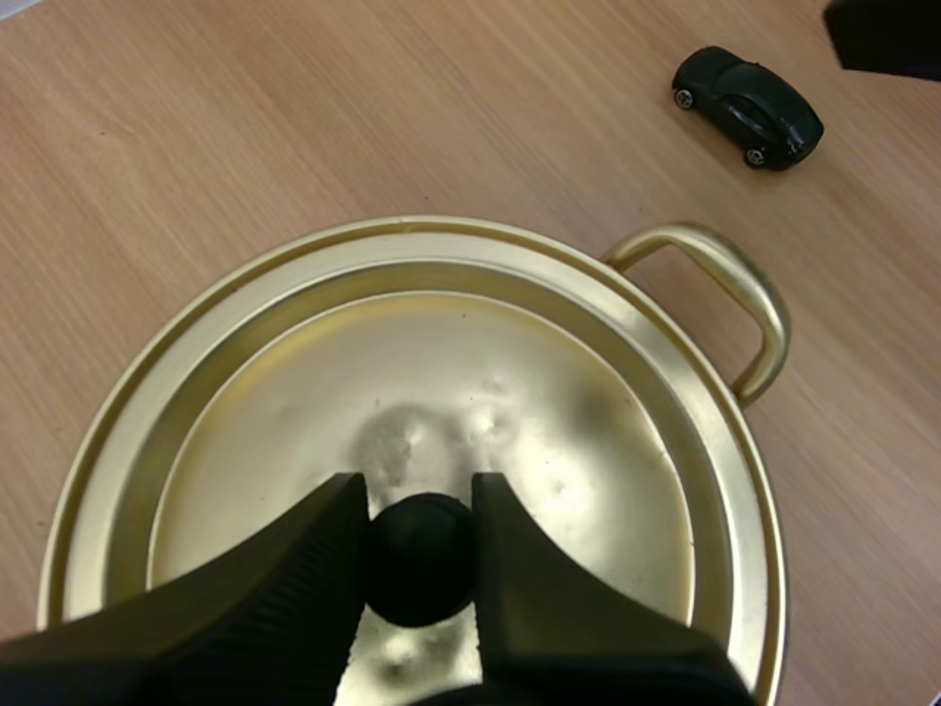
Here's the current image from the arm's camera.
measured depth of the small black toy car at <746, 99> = 23.9 centimetres
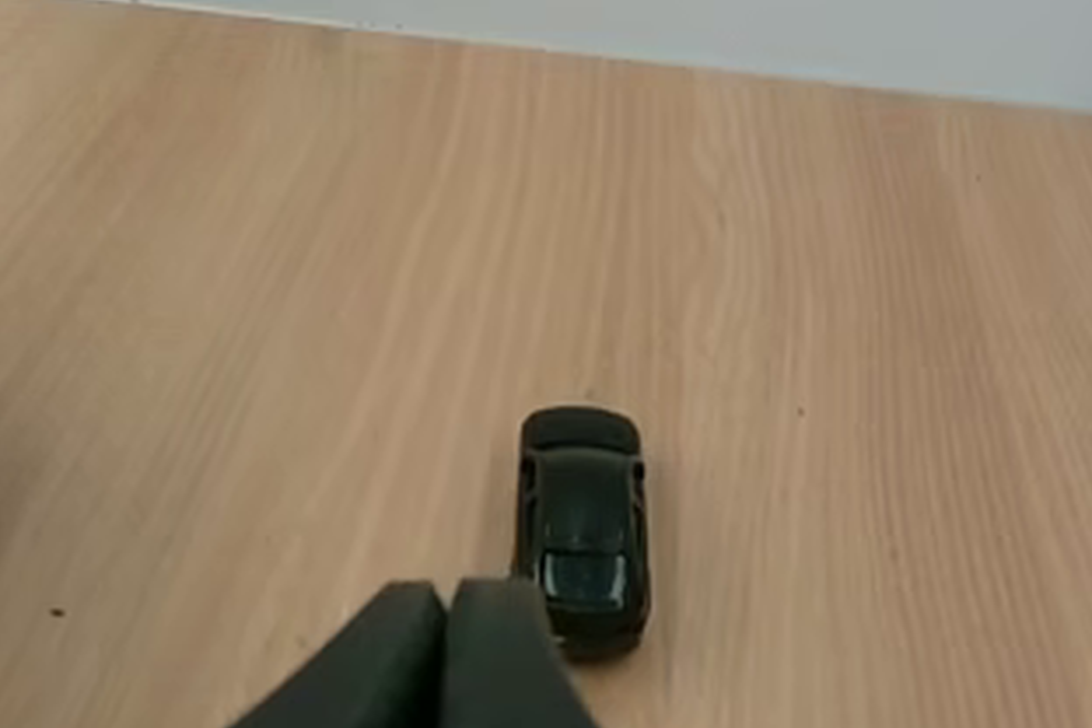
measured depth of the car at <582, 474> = 28.0 centimetres
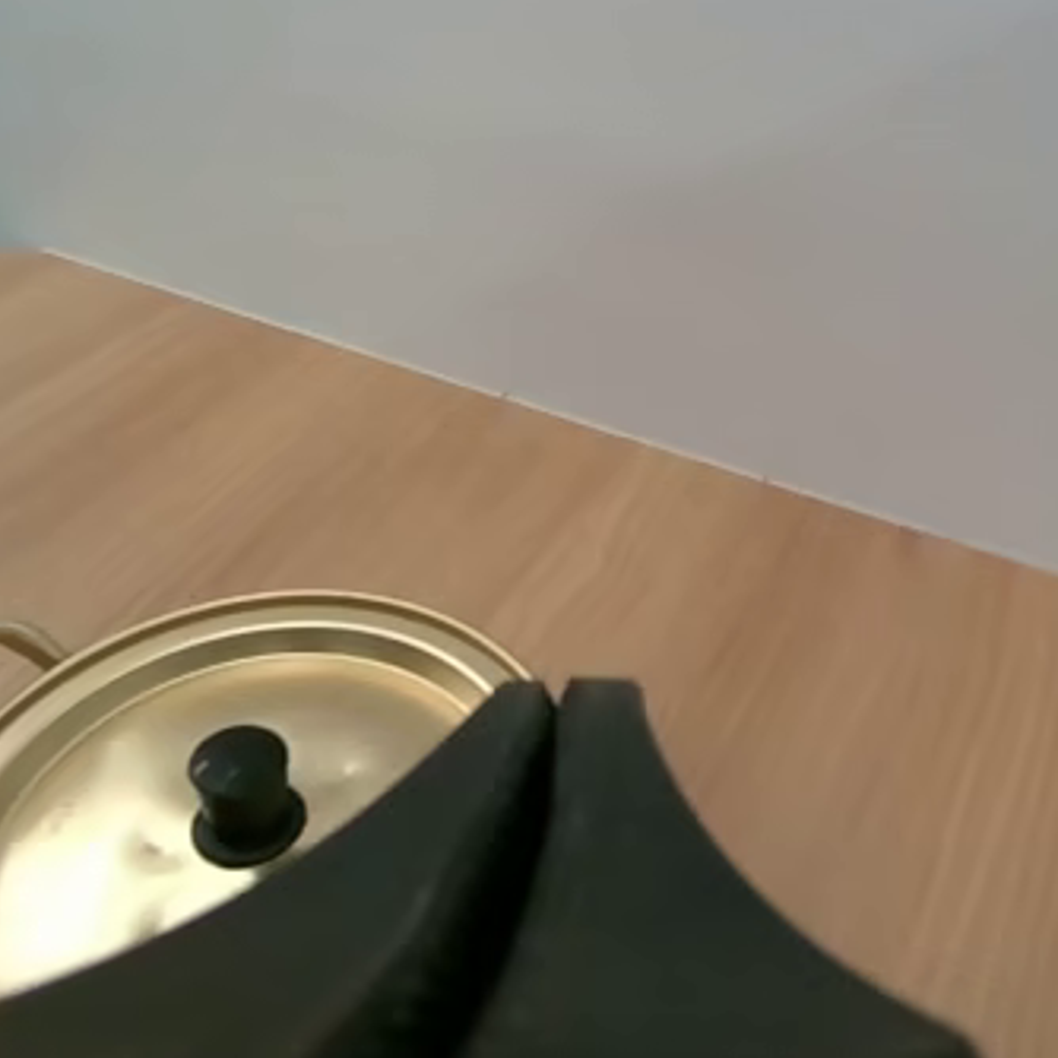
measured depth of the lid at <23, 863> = 30.2 centimetres
